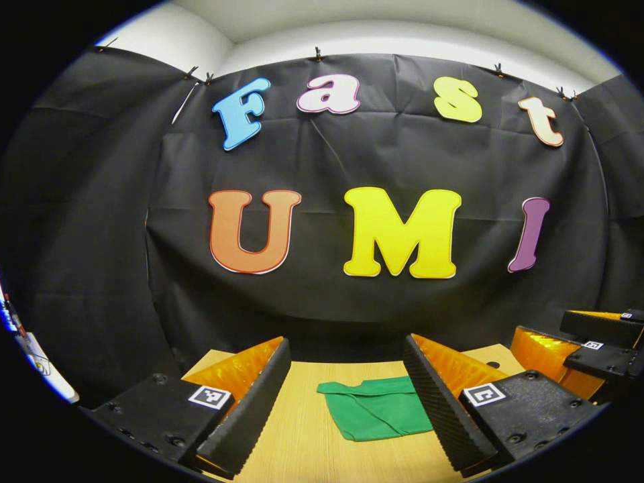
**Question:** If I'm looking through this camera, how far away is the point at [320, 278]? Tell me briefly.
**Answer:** Relative to the camera, the point at [320, 278] sits at a depth of 54.4 cm.

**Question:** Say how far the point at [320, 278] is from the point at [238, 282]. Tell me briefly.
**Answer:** The point at [320, 278] and the point at [238, 282] are 22.9 cm apart.

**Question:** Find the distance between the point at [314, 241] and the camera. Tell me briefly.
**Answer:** In this image, the depth of the point at [314, 241] is roughly 53.6 cm.

